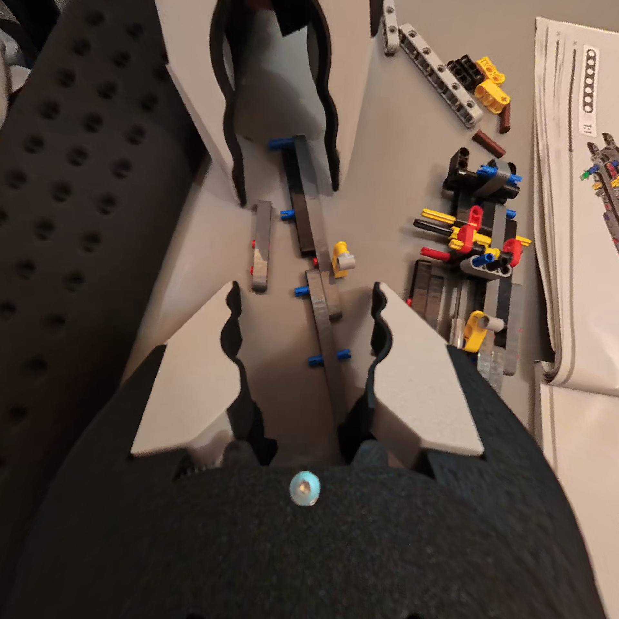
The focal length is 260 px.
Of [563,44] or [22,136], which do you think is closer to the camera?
[22,136]

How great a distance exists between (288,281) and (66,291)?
0.362 ft

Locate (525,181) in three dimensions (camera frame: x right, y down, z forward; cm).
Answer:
(14.4, -8.6, 17.4)

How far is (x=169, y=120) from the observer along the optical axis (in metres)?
0.146

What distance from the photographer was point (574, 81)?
185 millimetres

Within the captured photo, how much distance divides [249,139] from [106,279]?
12.0cm

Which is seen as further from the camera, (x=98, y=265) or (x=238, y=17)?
(x=238, y=17)

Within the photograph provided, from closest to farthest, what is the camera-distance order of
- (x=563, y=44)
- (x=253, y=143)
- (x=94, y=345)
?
1. (x=94, y=345)
2. (x=253, y=143)
3. (x=563, y=44)

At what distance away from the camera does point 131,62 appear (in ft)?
0.485

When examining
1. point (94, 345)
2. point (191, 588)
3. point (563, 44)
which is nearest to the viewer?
point (191, 588)

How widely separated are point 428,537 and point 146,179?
0.181 m

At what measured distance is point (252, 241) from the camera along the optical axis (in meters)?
0.152

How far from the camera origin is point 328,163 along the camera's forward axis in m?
0.152

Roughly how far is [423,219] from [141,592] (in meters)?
0.189

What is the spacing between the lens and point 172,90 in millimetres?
147

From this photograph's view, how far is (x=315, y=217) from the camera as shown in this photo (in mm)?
156

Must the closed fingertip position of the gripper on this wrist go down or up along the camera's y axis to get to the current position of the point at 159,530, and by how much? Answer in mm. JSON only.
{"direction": "down", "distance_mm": 53}

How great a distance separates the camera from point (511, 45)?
0.625ft

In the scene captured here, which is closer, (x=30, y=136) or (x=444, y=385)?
(x=444, y=385)

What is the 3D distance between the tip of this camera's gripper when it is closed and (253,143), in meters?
0.100

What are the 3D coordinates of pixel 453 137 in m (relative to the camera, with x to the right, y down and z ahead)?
(0.097, -0.117, 0.176)

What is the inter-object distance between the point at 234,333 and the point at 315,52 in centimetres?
15.5

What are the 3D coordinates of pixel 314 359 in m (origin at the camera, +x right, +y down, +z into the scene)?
(0.003, 0.027, 0.142)

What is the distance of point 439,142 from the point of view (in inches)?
6.89

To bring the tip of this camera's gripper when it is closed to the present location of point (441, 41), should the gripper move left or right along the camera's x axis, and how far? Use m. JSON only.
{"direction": "right", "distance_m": 0.096}

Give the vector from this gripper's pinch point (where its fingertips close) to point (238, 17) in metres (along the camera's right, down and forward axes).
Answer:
(-0.047, -0.179, 0.020)

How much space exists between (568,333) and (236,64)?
0.264 meters
